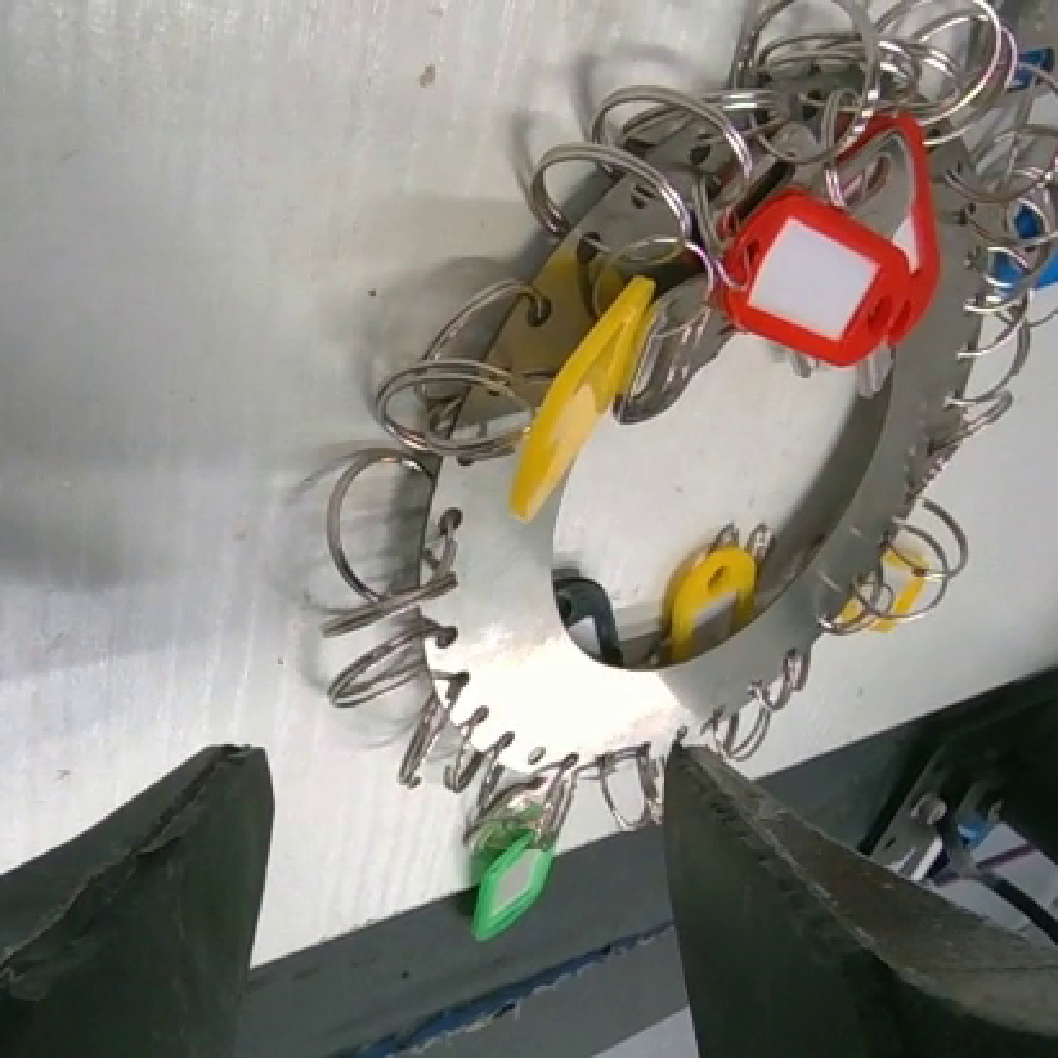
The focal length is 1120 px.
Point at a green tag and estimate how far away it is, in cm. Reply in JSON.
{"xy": [516, 876], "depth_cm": 26.9}
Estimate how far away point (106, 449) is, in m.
0.146
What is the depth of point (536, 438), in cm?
16.0
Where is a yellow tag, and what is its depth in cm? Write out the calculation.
Pixel: (590, 384)
Opposite edges: (509, 496), (653, 295)
Apparent size = sqrt((653 - 509)^2 + (496 - 295)^2) = 247 px
Real size: about 3.7 cm
Distance = focal length * real size / apparent size = 1120 * 3.7 / 247 = 16.8 cm
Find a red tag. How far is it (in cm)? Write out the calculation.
Pixel: (817, 271)
Opposite edges: (795, 348), (848, 214)
Apparent size = sqrt((848 - 795)^2 + (348 - 214)^2) = 144 px
Real size: about 2.3 cm
Distance = focal length * real size / apparent size = 1120 * 2.3 / 144 = 17.9 cm
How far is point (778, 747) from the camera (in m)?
0.331
